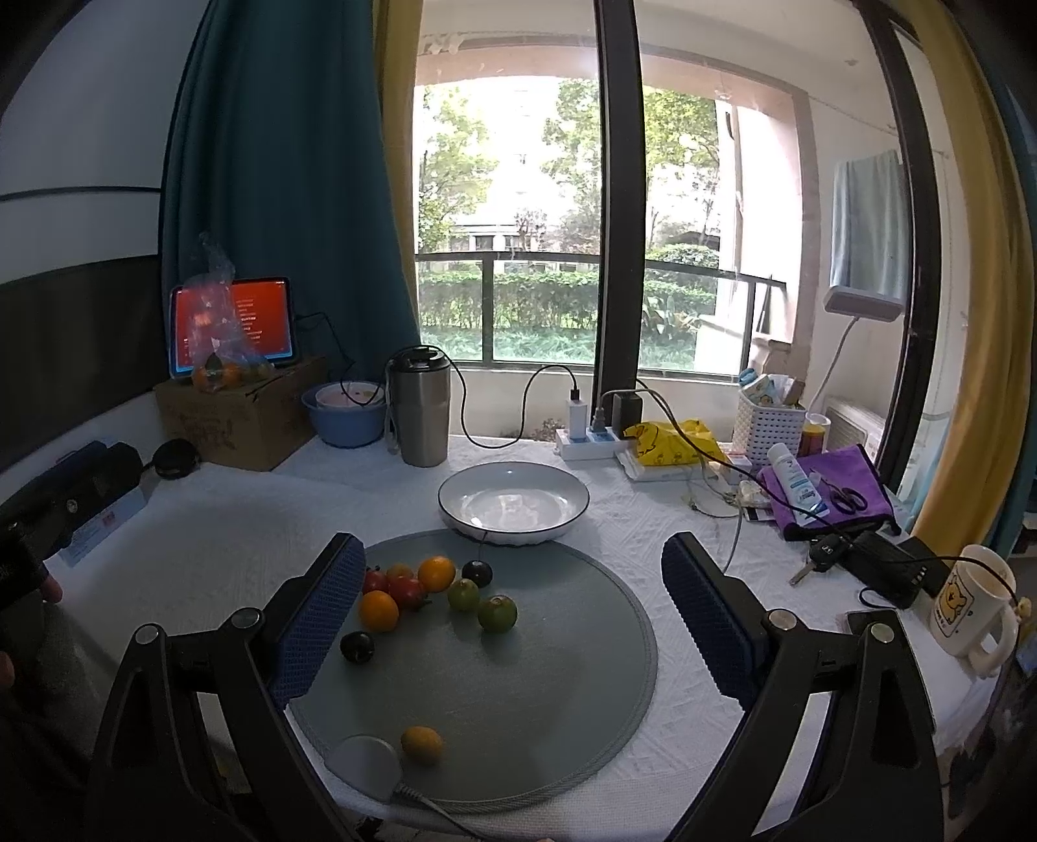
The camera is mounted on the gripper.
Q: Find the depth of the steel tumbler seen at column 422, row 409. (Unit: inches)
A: The camera is 21.8 in from the steel tumbler seen at column 422, row 409.
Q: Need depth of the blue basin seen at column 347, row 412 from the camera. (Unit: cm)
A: Its depth is about 57.8 cm.
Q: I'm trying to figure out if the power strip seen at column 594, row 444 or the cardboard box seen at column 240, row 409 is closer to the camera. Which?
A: That's the cardboard box.
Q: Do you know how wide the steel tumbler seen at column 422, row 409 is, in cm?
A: About 8.8 cm.
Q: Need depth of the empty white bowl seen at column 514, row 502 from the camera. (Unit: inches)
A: 19.5 in.
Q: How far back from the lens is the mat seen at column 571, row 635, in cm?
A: It's 29.6 cm away.
